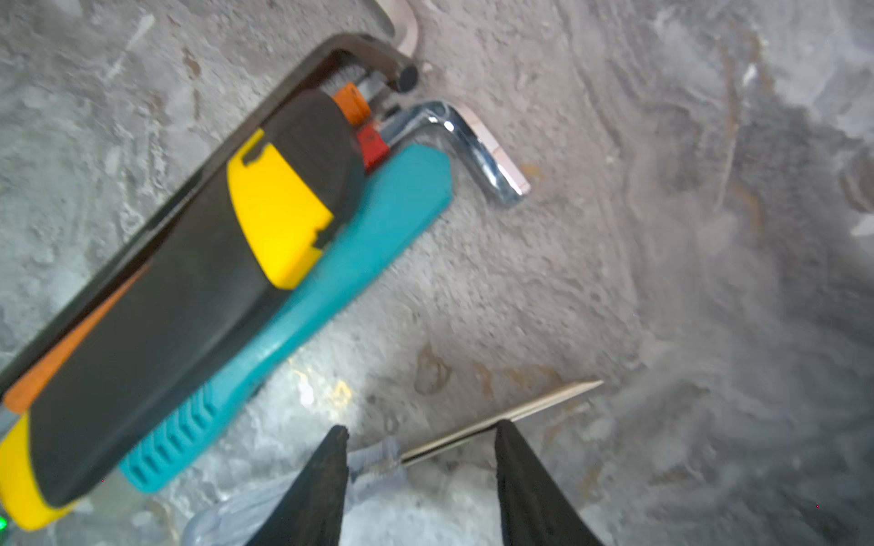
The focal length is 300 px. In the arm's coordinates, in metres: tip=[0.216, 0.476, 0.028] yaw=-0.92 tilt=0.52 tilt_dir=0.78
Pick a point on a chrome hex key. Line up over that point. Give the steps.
Chrome hex key: pixel (472, 142)
Going straight down, the gripper lands at: (415, 421)
Error right in the picture ~ 0.019 m
Error up in the picture ~ 0.088 m
Picture right, in the arm's axes = (cos(yaw), sin(yaw)) = (cos(-0.92), sin(-0.92)) = (0.606, -0.796)
Picture up, in the arm's axes = (-sin(yaw), cos(yaw)) = (0.796, 0.606)
Move = error right * picture right + error up * picture up = 0.019 * (0.606, -0.796) + 0.088 * (0.796, 0.606) = (0.082, 0.038) m
Goal = tip + move = (0.216, 0.476) + (0.082, 0.038) = (0.298, 0.514) m
Length of the move = sqrt(0.082**2 + 0.038**2) = 0.090 m
Already lined up (within 0.02 m)? 0.090 >= 0.02, so no
